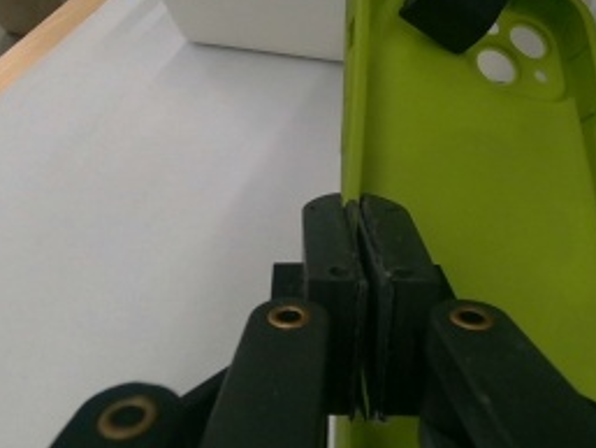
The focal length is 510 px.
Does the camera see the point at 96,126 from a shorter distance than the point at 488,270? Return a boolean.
false
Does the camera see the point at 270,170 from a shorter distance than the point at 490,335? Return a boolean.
false
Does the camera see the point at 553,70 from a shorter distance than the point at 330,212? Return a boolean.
false
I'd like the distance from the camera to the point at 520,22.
6.0 inches
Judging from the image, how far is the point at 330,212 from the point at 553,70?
3.7 inches
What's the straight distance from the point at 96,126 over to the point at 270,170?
5.6 inches
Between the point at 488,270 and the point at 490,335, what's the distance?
1.7 inches
